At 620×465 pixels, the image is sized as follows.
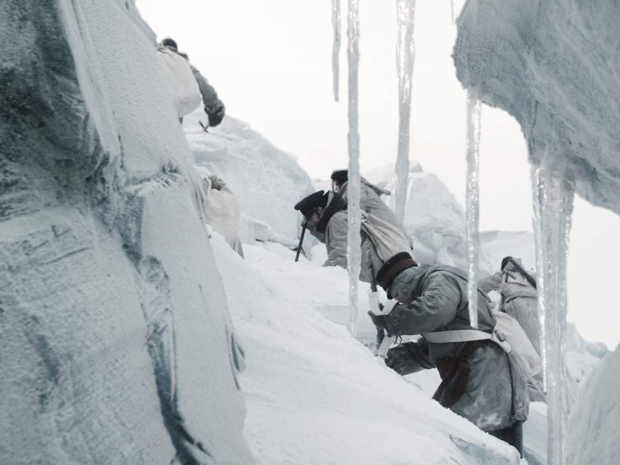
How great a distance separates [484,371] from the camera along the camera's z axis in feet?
13.0

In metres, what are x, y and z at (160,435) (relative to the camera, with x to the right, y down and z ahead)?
(-0.29, 0.40, 1.23)

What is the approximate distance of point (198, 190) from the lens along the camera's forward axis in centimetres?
187

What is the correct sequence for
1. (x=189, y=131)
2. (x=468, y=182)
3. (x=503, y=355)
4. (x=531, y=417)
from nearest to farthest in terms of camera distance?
(x=468, y=182) → (x=503, y=355) → (x=531, y=417) → (x=189, y=131)

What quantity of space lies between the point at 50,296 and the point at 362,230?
367 centimetres

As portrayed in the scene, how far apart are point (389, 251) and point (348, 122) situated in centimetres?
191

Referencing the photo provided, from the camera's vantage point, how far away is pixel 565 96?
1.57 metres

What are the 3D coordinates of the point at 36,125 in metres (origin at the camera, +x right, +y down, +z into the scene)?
(-0.46, -0.18, 1.05)

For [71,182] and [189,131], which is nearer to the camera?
[71,182]

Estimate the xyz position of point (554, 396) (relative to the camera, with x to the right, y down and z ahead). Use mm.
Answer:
(714, 478, 1725)

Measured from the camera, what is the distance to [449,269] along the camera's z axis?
13.5ft

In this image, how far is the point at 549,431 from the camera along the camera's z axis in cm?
174

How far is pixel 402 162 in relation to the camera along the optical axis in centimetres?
283

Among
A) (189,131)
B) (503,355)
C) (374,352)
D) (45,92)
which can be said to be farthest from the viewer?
(189,131)

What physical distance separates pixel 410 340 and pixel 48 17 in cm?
410

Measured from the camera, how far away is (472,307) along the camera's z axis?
94.0 inches

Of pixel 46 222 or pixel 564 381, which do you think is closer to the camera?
pixel 46 222

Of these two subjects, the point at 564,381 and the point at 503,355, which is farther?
the point at 503,355

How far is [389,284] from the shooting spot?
4.25 meters

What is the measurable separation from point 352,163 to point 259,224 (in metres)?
9.52

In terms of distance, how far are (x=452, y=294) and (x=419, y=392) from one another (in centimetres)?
105

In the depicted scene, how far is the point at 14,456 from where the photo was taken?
0.94 m

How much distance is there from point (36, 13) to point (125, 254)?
1.60 ft
